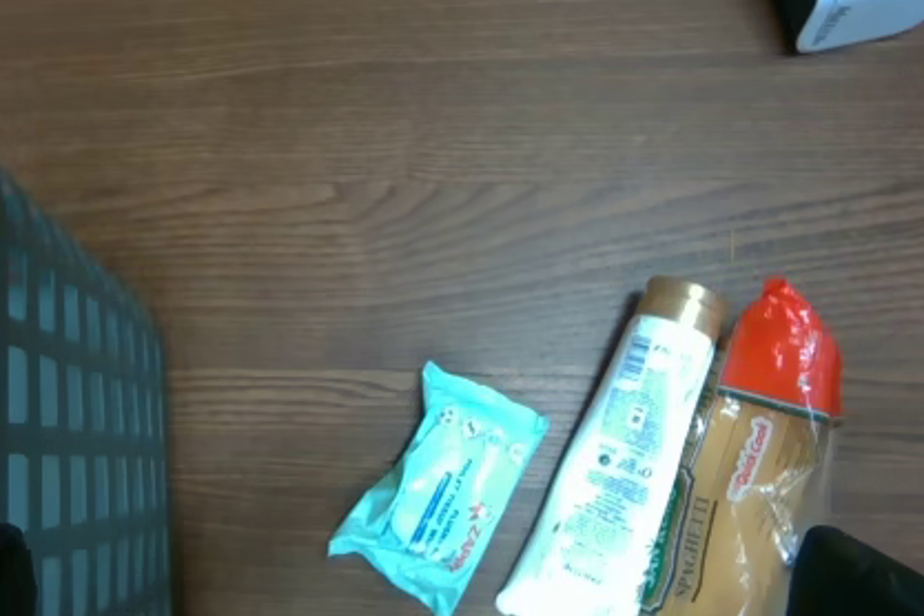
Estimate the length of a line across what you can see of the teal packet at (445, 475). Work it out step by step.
True size ≈ 12.3 cm
Endpoints: (390, 580), (490, 390)
Size in the image = √((490 - 390)² + (580 - 390)²) = 215 px
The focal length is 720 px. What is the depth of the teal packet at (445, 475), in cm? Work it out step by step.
Distance from the camera = focal length × true size / size in the image = 720 × 12.3 / 215 = 41.2 cm
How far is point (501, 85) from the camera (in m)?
0.486
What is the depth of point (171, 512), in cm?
44.2
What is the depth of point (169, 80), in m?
0.503
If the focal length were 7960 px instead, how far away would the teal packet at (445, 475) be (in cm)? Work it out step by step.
Distance from the camera = focal length × true size / size in the image = 7960 × 12.3 / 215 = 455.4 cm
